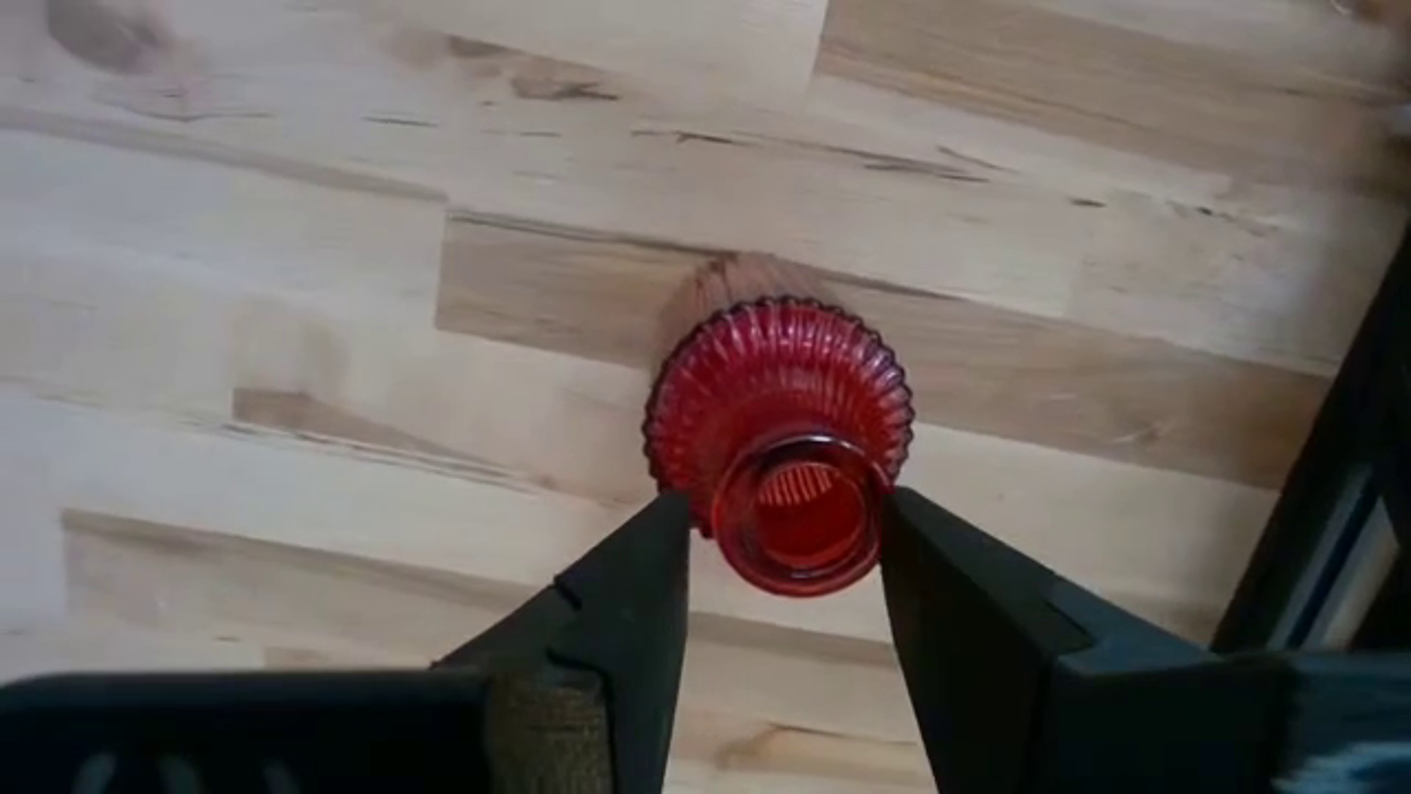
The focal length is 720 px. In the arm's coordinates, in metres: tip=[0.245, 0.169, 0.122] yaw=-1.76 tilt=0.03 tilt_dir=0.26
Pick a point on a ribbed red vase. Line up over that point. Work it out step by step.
Ribbed red vase: at (777, 428)
Where the gripper would land: (784, 487)
Error right in the image ≈ 0.000 m
Error up in the image ≈ 0.007 m
Image right, in the arm's axes = (cos(yaw), sin(yaw)) = (cos(-1.76), sin(-1.76)) = (-0.188, -0.982)
Image up, in the arm's axes = (-sin(yaw), cos(yaw)) = (0.982, -0.188)
Move = error right · image right + error up · image up = 0.000 · (-0.188, -0.982) + 0.007 · (0.982, -0.188) = (0.007, -0.001) m
Goal = tip + move = (0.245, 0.169) + (0.007, -0.001) = (0.252, 0.168) m
Distance to move = √(0.007² + (-0.001)²) = 0.007 m
Lined up before the move (within 0.02 m)? 0.007 < 0.02, so yes
